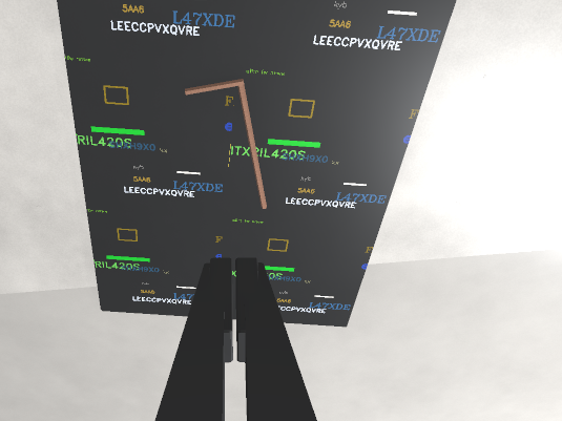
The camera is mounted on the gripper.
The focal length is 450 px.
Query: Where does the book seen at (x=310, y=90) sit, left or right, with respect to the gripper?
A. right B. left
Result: A. right
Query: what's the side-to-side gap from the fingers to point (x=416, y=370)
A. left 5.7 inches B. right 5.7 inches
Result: B. right 5.7 inches
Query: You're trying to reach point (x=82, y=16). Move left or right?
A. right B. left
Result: B. left
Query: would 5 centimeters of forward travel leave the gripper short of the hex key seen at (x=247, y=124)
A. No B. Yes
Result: B. Yes
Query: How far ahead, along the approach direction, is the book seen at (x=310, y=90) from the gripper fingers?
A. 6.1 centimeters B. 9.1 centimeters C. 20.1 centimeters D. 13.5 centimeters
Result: B. 9.1 centimeters
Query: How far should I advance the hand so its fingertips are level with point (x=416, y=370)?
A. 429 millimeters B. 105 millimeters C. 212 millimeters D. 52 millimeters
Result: B. 105 millimeters
